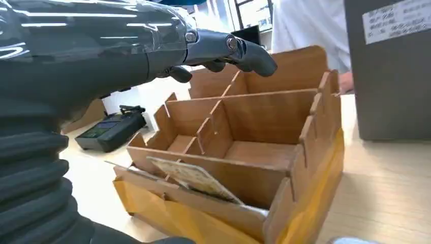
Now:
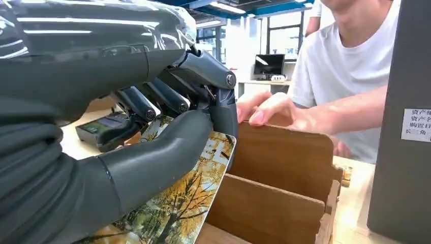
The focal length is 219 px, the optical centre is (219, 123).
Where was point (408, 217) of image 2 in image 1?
[390, 116]
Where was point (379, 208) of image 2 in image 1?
[366, 116]
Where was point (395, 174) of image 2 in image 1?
[370, 79]
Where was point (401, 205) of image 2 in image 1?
[382, 106]
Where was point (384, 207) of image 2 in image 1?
[369, 114]
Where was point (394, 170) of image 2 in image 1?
[368, 75]
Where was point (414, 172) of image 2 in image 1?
[385, 71]
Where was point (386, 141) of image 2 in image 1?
[354, 50]
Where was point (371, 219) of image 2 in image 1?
[362, 129]
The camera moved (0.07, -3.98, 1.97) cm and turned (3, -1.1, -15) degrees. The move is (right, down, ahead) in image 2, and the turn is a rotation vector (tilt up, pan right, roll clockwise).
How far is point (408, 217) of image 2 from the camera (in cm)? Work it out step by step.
In image 1: (390, 116)
Lens distortion: small
With the camera's turn undone = (390, 116) rotated by (-3, 1.1, 15) degrees = (392, 173)
Parallax in y = 173 - 217 = -44 px
Pixels from centre = 173 - 123 = 50 px
Depth = (focal length * move down - pixels from centre * move ahead) / parallax = (219 * (-3.98) - 50 * 1.97) / (-44) = (-871.62 - 98.5) / (-44) = -970.12 / (-44) = 22.0 cm
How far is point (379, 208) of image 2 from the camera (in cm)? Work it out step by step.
In image 1: (366, 116)
Lens distortion: small
With the camera's turn undone = (366, 116) rotated by (-3, 1.1, 15) degrees = (368, 167)
Parallax in y = 167 - 208 = -41 px
Pixels from centre = 167 - 123 = 44 px
Depth = (focal length * move down - pixels from centre * move ahead) / parallax = (219 * (-3.98) - 44 * 1.97) / (-41) = (-871.62 - 86.68) / (-41) = -958.3 / (-41) = 23.4 cm
